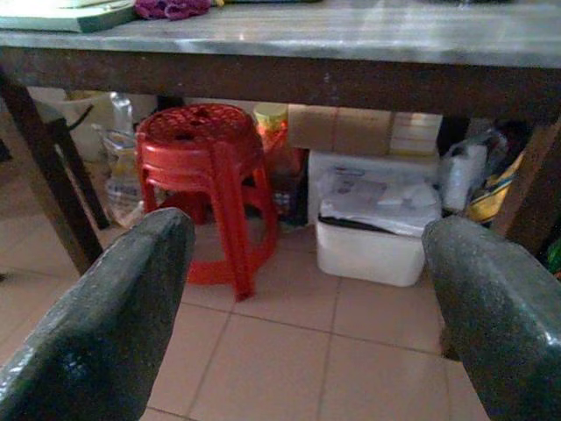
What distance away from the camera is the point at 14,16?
0.570m

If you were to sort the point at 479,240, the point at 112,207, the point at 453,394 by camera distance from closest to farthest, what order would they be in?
the point at 479,240 → the point at 453,394 → the point at 112,207

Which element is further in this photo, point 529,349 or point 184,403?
point 184,403

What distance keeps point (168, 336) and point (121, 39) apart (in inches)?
22.17

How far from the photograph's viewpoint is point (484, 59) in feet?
1.407

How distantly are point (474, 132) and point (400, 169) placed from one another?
28.4 centimetres

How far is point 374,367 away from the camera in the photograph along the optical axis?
0.836m

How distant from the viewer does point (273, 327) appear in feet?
3.028

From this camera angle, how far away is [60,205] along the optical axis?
85.8 centimetres

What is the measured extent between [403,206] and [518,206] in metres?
0.343

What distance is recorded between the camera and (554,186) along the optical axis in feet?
1.696

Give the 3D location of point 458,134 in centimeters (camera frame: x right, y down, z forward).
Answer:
(54.8, -21.7, 107.9)

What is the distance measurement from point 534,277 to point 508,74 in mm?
477

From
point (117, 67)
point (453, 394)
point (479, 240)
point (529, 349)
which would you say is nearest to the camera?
point (529, 349)

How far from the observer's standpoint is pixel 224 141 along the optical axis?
2.603 feet

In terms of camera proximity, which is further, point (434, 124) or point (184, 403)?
point (434, 124)

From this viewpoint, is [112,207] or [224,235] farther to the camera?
[112,207]

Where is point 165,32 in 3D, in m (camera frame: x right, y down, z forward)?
(-0.176, -0.267, 0.544)

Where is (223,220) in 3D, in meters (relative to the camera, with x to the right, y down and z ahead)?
(-0.133, 0.036, 0.851)

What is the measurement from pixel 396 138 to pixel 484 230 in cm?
100.4

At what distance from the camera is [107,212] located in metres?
1.246

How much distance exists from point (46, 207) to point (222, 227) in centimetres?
43.7

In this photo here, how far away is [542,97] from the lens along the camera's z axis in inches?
17.74
